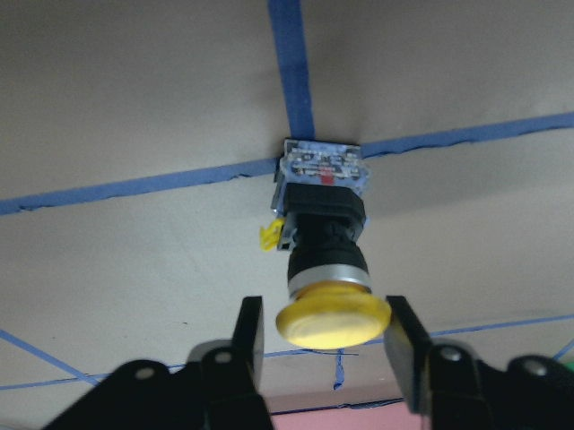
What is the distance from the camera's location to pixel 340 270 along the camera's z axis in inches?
5.31

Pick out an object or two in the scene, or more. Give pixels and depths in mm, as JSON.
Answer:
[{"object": "yellow cap", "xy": [333, 321], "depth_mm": 130}]

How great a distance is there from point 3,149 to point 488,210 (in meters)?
0.226

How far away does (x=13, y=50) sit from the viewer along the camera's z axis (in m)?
0.133

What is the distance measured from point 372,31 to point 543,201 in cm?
14.5

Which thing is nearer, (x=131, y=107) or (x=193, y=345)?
(x=131, y=107)

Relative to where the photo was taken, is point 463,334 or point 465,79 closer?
point 465,79

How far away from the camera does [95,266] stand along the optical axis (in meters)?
0.237

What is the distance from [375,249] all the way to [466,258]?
0.207 feet

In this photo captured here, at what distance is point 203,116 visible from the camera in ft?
0.521

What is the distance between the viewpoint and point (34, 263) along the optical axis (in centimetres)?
23.0

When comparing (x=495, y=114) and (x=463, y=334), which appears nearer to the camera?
(x=495, y=114)

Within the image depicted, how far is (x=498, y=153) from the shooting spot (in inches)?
7.41

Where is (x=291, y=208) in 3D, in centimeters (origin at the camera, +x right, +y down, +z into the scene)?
(-0.1, -0.2, 15.1)

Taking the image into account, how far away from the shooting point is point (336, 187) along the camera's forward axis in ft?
0.524

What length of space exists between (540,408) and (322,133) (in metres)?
0.117

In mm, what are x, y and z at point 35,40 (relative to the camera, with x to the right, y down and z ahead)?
(-81, -54, 130)

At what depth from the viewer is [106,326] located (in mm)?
302
